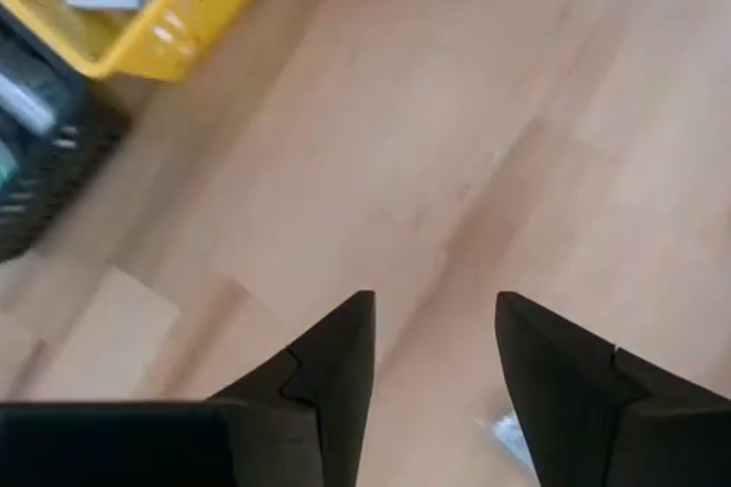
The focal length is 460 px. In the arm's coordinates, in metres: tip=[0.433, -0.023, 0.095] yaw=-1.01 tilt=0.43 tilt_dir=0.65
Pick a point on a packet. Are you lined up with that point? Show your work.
Packet: at (510, 438)
Where the gripper would land: (430, 295)
Offset right in the picture: about 0.036 m
Offset up in the picture: about -0.065 m
Picture right, in the arm's axes = (cos(yaw), sin(yaw)) = (cos(-1.01), sin(-1.01)) = (0.532, -0.847)
Picture up, in the arm's axes = (-sin(yaw), cos(yaw)) = (0.847, 0.532)
Move = offset right * picture right + offset up * picture up = 0.036 * (0.532, -0.847) + (-0.065) * (0.847, 0.532) = (-0.036, -0.065) m
New position = tip + move = (0.433, -0.023) + (-0.036, -0.065) = (0.397, -0.088) m
Length of the move = sqrt((-0.036)^2 + (-0.065)^2) = 0.074 m
Lined up (within 0.02 m)? 0.074 >= 0.02, so no
